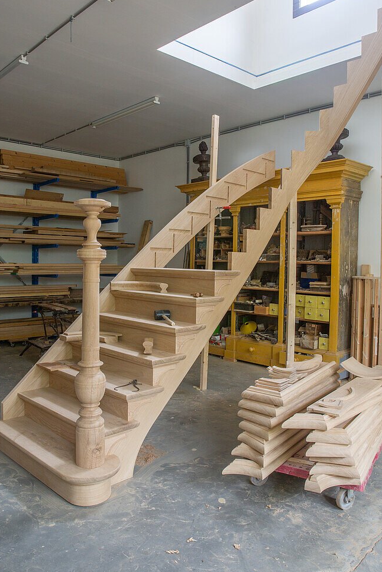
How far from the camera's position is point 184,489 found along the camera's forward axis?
2.55m

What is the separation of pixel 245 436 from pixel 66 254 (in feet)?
21.1

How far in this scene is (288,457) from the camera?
267 centimetres

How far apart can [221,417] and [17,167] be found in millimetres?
5704

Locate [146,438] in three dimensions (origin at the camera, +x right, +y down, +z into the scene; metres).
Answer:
(-0.34, 1.16, 3.26)

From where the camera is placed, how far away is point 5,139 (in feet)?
23.9

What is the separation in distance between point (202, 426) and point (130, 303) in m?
1.19

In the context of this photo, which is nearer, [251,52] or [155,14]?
[155,14]

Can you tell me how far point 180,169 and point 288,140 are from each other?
2217mm

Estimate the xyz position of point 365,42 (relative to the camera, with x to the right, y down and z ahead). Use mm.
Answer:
(1433, -2003, 3396)

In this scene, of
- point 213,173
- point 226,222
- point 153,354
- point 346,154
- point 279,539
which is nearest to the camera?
point 279,539

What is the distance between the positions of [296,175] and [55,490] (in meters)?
3.15

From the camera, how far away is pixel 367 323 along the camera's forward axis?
488cm

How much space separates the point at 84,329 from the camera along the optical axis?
2.36 m

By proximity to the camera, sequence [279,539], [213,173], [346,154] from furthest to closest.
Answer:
[346,154] > [213,173] > [279,539]

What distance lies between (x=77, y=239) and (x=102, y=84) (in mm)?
3206

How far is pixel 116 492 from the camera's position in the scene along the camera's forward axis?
2.50 metres

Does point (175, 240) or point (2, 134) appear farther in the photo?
point (2, 134)

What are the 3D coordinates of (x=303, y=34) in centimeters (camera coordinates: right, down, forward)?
(125, -279, 459)

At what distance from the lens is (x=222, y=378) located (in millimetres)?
4998

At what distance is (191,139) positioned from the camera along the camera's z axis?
23.5ft

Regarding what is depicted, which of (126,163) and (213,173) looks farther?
(126,163)

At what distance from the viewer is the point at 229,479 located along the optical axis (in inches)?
106
